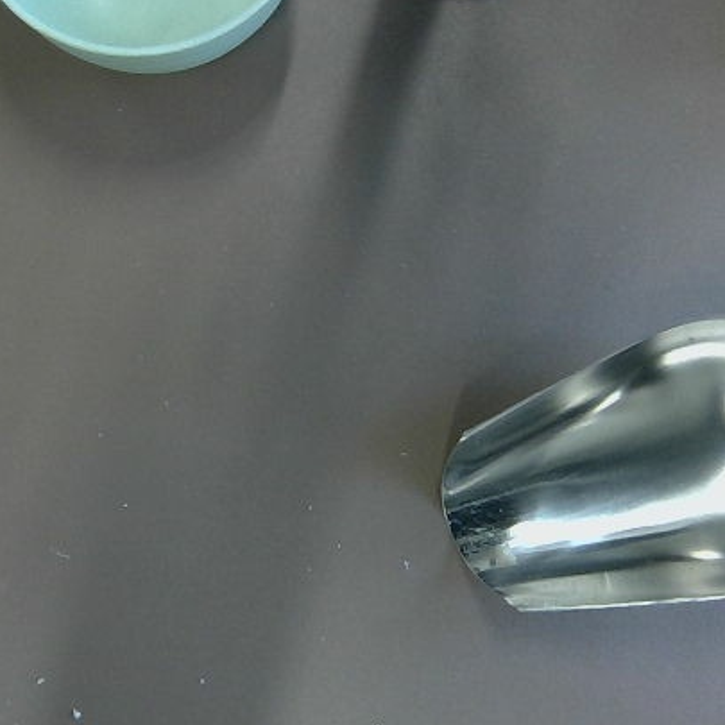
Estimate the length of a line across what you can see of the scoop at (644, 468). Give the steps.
True span: about 9.4 cm
Opposite edges: (635, 345), (654, 604)
Span in the image = sqrt((654 - 635)^2 + (604 - 345)^2) = 260 px
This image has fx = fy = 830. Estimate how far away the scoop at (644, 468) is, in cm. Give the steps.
Depth = focal length * true span / span in the image = 830 * 9.4 / 260 = 30.0 cm
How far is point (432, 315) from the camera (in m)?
0.340
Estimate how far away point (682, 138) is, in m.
0.344
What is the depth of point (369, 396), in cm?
33.7
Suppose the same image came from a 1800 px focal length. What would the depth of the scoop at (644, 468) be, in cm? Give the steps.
Depth = focal length * true span / span in the image = 1800 * 9.4 / 260 = 65.1 cm
